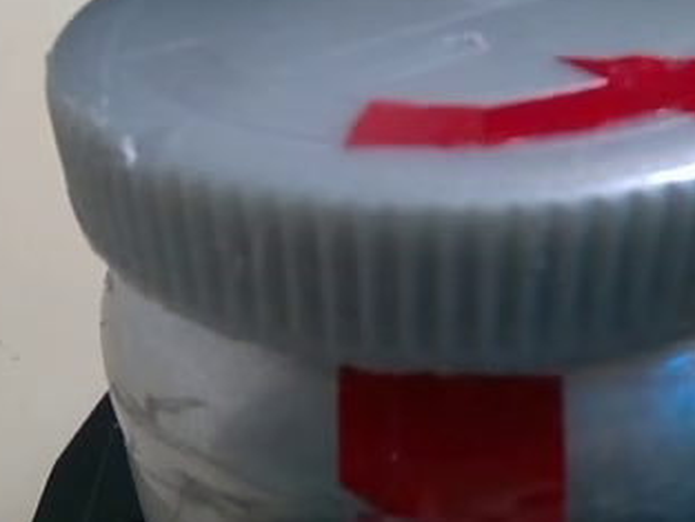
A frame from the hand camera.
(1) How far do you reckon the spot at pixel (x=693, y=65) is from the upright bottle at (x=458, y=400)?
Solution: 29 mm
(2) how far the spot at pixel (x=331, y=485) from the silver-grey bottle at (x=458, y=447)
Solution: 10 mm
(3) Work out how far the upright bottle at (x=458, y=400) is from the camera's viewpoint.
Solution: 61 mm
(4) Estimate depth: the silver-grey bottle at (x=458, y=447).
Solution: 61 mm
